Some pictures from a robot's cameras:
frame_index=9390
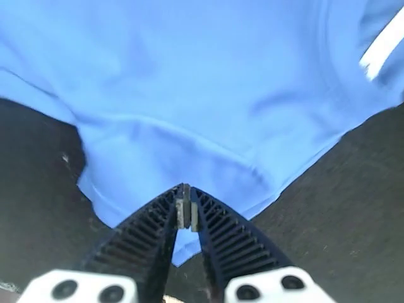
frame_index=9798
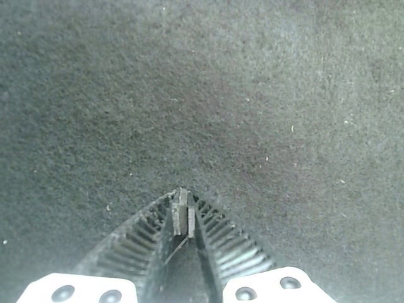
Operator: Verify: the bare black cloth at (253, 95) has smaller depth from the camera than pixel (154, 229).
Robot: No.
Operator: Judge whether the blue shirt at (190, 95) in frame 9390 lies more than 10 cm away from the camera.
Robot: Yes.
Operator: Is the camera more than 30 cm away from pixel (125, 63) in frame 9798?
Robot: No.
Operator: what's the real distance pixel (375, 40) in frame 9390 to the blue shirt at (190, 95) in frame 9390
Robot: 11.5 cm.
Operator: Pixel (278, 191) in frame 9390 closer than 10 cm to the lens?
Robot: No.
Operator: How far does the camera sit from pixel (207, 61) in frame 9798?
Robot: 13.8 cm.
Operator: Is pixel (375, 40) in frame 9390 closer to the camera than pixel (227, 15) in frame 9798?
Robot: No.
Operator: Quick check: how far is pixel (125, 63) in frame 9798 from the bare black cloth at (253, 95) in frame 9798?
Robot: 6.3 cm.
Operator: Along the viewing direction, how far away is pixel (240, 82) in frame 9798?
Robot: 14.0 cm.
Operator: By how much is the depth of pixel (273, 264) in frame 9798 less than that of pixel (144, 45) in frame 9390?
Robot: 8.2 cm.
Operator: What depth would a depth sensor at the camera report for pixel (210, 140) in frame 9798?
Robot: 13.9 cm.
